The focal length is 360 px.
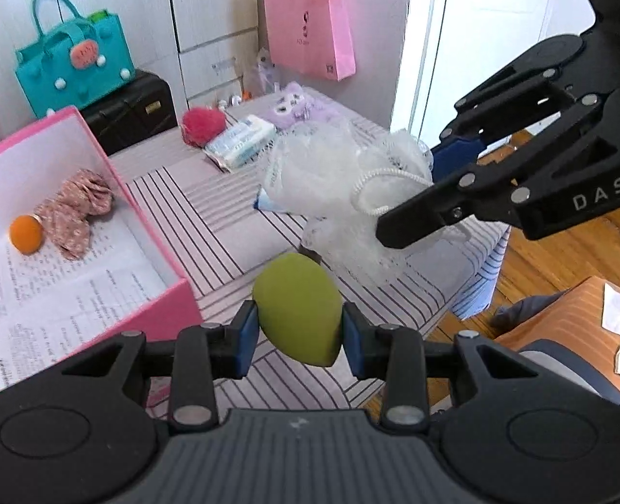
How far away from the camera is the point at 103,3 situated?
0.72 meters

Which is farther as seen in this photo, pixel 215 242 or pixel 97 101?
pixel 97 101

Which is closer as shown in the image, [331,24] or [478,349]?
[478,349]

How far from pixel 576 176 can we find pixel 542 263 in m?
1.30

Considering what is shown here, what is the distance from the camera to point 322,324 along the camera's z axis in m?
0.14

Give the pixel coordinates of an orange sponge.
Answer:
(26, 234)

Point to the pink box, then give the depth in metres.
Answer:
[185,305], 0.192 metres

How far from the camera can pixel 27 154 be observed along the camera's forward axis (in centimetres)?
29.3

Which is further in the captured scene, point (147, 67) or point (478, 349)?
point (147, 67)

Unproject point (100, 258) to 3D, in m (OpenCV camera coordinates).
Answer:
(-0.205, 0.010, 0.314)

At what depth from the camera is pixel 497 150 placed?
5.093 ft

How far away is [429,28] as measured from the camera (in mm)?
794

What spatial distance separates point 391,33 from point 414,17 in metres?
0.08

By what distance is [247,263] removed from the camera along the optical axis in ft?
1.07

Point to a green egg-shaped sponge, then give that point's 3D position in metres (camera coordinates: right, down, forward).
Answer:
(297, 308), at (-0.005, 0.023, 0.147)

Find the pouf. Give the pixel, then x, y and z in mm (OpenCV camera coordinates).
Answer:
(343,184), at (14, -28, 148)

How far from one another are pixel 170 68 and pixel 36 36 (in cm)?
48.8

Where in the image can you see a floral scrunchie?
[74,213]

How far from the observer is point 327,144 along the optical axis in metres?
0.15

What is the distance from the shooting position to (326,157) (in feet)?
0.49

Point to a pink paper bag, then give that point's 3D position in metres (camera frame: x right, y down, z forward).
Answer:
(309, 33), at (0.004, -0.632, 0.919)

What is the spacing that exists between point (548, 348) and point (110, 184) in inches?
26.05

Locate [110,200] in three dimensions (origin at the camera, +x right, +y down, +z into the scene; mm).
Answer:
(-203, -49, 327)
